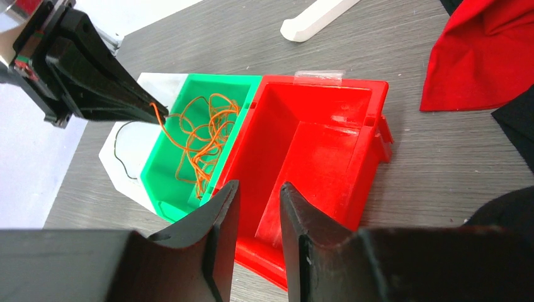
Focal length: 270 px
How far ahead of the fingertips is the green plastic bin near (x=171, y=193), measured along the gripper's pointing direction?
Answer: Around 10.2 centimeters forward.
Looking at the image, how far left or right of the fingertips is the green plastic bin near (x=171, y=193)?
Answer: About 11.4 centimeters to the left, I think.
